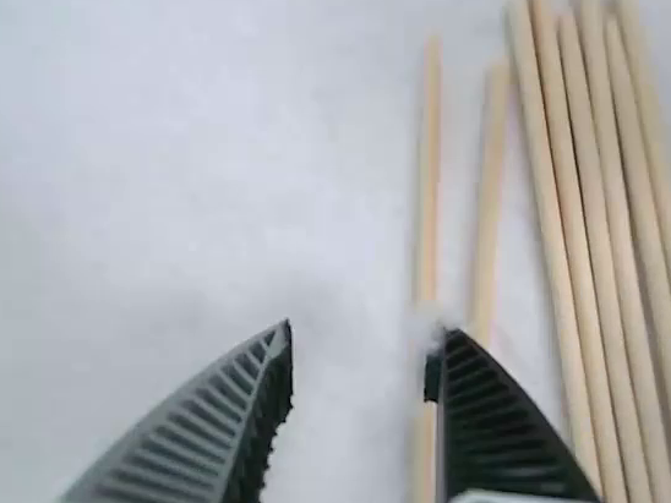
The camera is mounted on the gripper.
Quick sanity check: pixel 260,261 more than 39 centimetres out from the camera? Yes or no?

No.

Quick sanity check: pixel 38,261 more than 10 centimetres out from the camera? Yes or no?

Yes.

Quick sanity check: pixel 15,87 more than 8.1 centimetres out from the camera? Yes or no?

Yes.

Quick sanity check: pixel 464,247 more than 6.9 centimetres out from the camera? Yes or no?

Yes.

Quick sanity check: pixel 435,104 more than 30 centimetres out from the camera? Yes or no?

No.

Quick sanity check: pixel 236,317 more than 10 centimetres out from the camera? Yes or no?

Yes.

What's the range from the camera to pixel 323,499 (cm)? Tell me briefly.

It's 17.0 centimetres away.

